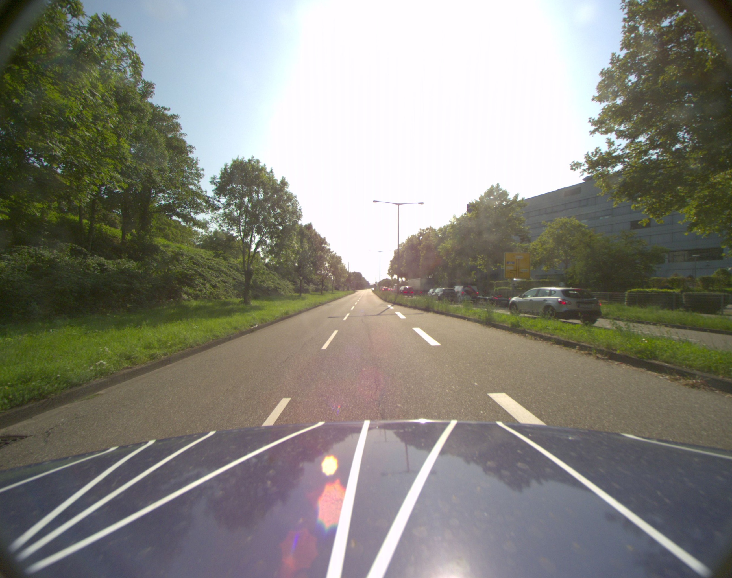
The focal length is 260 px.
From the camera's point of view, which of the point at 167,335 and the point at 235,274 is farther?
the point at 235,274

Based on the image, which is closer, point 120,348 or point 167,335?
point 120,348

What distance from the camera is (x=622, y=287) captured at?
36.8m

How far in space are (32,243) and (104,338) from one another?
343 inches

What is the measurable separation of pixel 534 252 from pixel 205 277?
33.3 metres

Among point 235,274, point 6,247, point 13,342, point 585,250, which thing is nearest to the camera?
point 13,342

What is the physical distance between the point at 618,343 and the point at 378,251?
56012mm

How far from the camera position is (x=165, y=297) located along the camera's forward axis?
14488 mm

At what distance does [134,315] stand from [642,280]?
4795 centimetres

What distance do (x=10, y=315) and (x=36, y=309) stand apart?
0.53 metres

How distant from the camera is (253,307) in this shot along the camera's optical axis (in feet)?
57.0

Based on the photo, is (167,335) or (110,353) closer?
(110,353)

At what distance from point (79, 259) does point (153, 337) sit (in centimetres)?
1083

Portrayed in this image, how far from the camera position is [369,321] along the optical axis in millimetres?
12701

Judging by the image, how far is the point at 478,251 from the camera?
114 ft

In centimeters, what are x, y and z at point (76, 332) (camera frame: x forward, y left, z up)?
(748, 847, -119)

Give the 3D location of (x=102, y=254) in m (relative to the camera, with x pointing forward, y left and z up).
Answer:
(15.76, 16.28, 2.26)

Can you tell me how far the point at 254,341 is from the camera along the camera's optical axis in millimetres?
8463

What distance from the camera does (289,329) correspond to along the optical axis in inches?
426

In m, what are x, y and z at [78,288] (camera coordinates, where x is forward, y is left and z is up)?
(10.04, 11.27, 0.15)

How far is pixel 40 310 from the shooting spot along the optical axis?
8.33m

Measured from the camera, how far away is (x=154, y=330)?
8557mm

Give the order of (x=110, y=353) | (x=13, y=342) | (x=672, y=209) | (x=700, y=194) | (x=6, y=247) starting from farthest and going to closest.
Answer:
1. (x=672, y=209)
2. (x=700, y=194)
3. (x=6, y=247)
4. (x=13, y=342)
5. (x=110, y=353)
